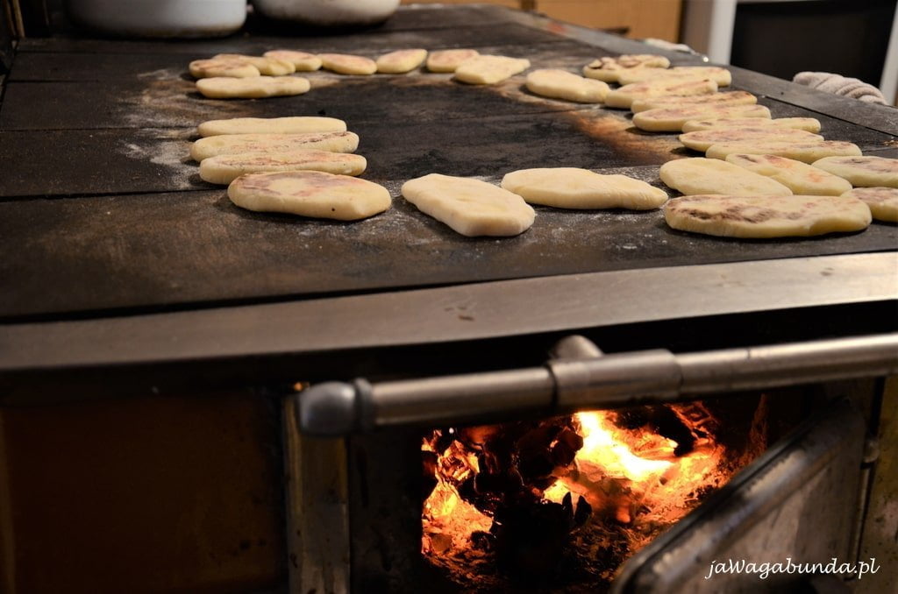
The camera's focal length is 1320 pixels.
Could you tell me how long the raw potato pancake at column 767, row 215 is in the real world?
A) 0.11 m B) 0.16 m C) 0.07 m D) 0.24 m
Answer:
B
When you look at this photo, can you tell me which of the two, the white cloth or the raw potato pancake at column 767, row 215, is positioned farther away from the camera that took it?
A) the raw potato pancake B) the white cloth
Answer:
B
I'd like to know the distance between the raw potato pancake at column 767, row 215 and the white cloth at column 840, row 86.
A) 0.30 m B) 2.16 m C) 1.12 m D) 0.58 m
Answer:
D
